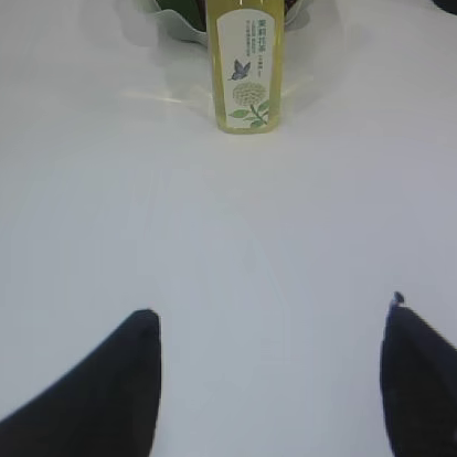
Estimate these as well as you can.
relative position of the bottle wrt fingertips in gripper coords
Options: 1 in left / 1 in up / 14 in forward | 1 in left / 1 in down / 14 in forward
1 in left / 1 in up / 14 in forward
